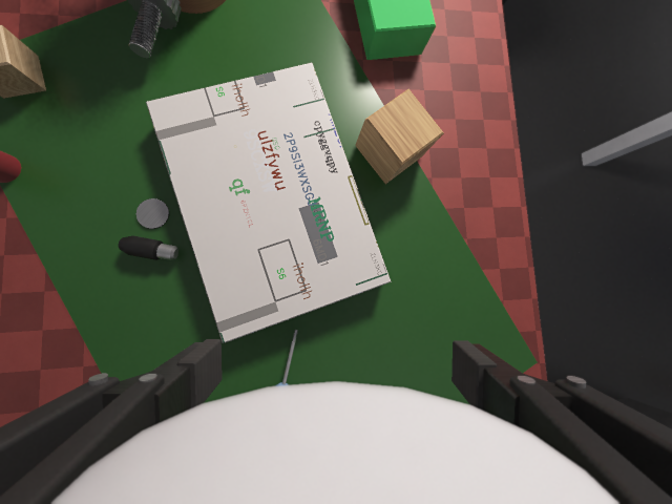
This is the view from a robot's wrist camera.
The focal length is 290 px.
Q1. What's the range from the camera to the bolt near (150,22) in centimeters?
A1. 23.8

Q2. Camera-to-box near (267,198) range in centimeters?
A2. 23.2

Q3. Which is the far one, the plug near (147,248) or the spot at pixel (466,54)?
A3. spot at pixel (466,54)

